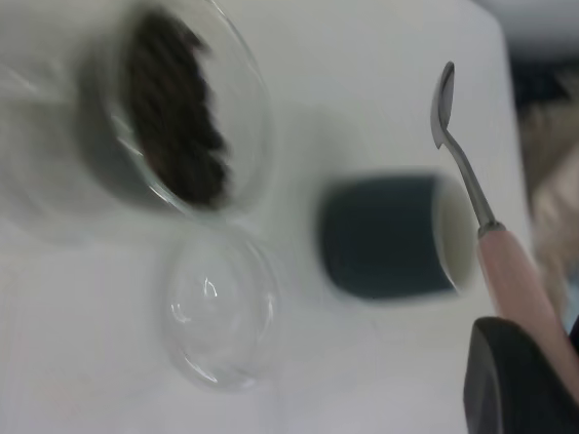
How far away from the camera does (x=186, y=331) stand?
33.0 cm

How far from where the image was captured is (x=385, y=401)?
0.491 metres

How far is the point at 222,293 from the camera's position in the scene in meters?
0.354

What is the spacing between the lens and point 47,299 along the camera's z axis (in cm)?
26.9

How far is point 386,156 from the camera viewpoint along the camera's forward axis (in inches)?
21.00

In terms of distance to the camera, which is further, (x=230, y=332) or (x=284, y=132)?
(x=284, y=132)

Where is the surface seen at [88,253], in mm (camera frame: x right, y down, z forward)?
(-91, 17, 287)

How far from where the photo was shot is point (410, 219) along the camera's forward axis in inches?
15.44

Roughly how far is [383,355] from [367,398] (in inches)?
1.59

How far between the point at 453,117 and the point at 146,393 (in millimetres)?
485

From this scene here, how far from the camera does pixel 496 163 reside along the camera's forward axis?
2.577 feet

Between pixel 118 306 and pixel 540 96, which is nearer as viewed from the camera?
pixel 118 306

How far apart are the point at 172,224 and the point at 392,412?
0.269 meters

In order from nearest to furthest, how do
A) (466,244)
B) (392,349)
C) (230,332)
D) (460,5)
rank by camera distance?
1. (230,332)
2. (466,244)
3. (392,349)
4. (460,5)

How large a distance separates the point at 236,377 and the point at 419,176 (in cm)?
17.7

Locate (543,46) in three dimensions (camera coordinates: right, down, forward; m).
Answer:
(0.397, -0.267, 0.988)

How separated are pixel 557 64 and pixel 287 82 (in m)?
0.810

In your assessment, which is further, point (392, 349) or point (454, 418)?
point (454, 418)

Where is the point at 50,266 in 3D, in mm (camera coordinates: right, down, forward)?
(-102, 21, 272)

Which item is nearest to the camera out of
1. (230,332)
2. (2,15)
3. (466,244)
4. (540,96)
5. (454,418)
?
(2,15)

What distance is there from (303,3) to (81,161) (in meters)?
0.240

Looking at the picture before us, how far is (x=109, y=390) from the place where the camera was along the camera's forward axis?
0.290 m

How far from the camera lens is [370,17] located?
541mm
